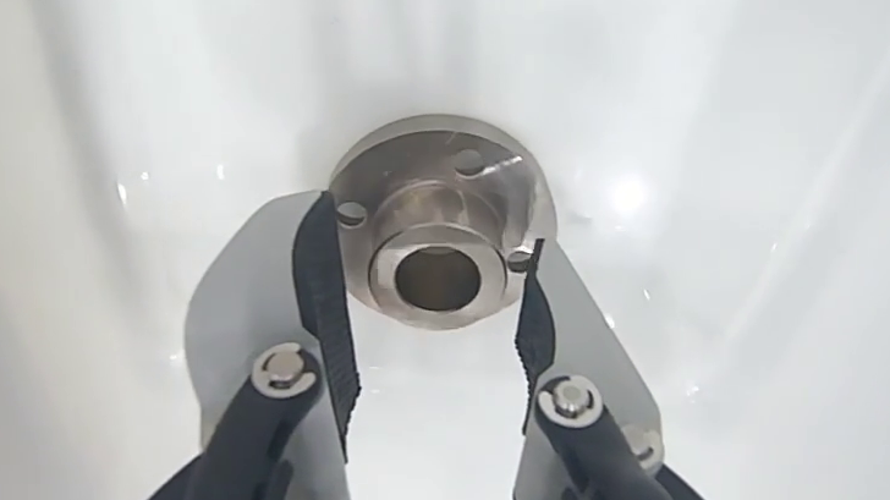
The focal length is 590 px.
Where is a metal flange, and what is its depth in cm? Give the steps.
Position in the image: (446, 204)
Edges: (423, 116), (467, 325)
Span in the image = sqrt((467 - 423)^2 + (325 - 116)^2) = 214 px
True span ≈ 5.0 cm
Distance from the camera = focal length * true span / span in the image = 590 * 5.0 / 214 = 13.8 cm
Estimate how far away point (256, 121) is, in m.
0.130
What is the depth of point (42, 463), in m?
0.189
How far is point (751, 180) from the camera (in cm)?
13.9
